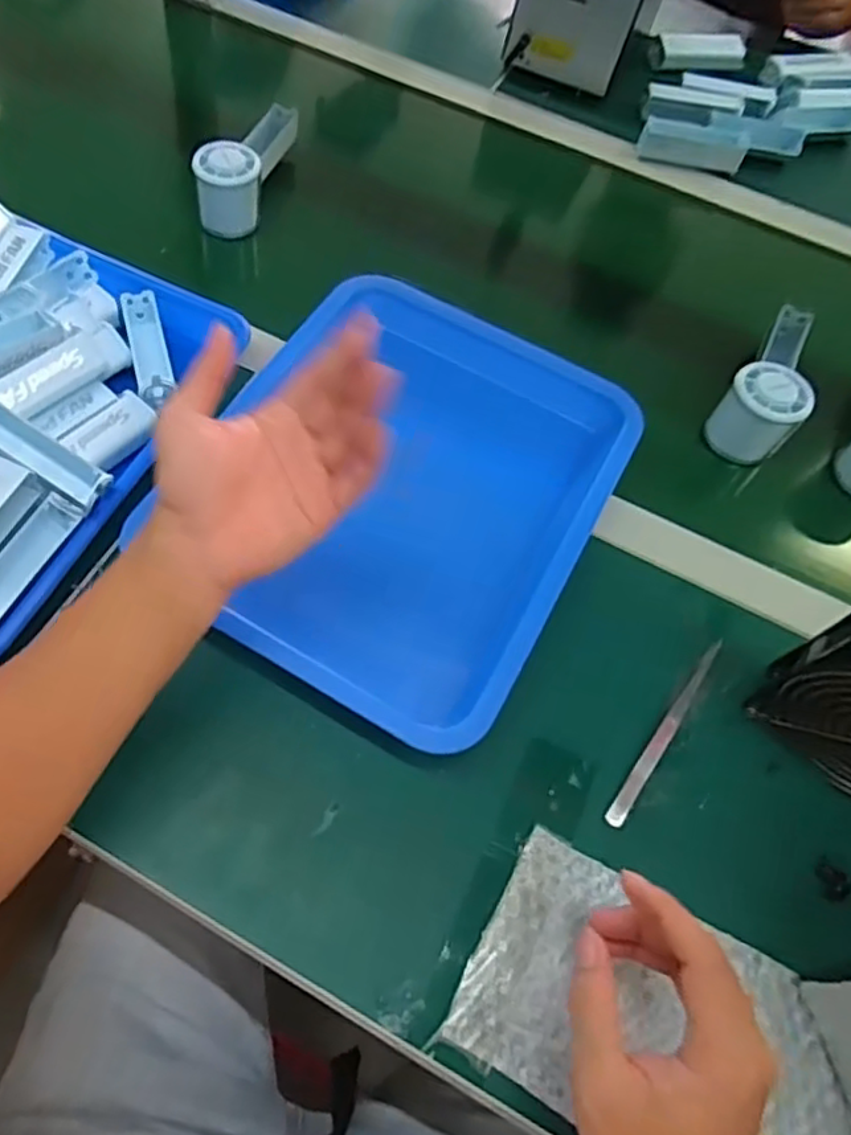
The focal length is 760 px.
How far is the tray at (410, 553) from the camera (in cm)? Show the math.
Edge pixels: (493, 325), (311, 689)
True span parallel to the image plane: about 28.8 cm
Apparent span = sqrt((493 - 311)^2 + (689 - 325)^2) = 407 px
Depth = focal length * true span / apparent span = 760 * 28.8 / 407 = 53.8 cm
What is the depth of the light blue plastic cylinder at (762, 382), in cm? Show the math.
Edge pixels: (812, 314), (714, 453)
True span parallel to the image plane: about 13.6 cm
Apparent span = sqrt((812 - 714)^2 + (453 - 314)^2) = 170 px
Depth = focal length * true span / apparent span = 760 * 13.6 / 170 = 60.8 cm
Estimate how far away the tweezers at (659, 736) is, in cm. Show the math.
Edge pixels: (720, 639), (609, 826)
True span parallel to the image plane: about 13.7 cm
Apparent span = sqrt((720 - 609)^2 + (826 - 639)^2) = 217 px
Depth = focal length * true span / apparent span = 760 * 13.7 / 217 = 48.0 cm
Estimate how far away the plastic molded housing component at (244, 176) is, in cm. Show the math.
Edge pixels: (278, 103), (217, 237)
True span parallel to the image plane: about 13.4 cm
Apparent span = sqrt((278 - 217)^2 + (237 - 103)^2) = 147 px
Depth = focal length * true span / apparent span = 760 * 13.4 / 147 = 69.3 cm
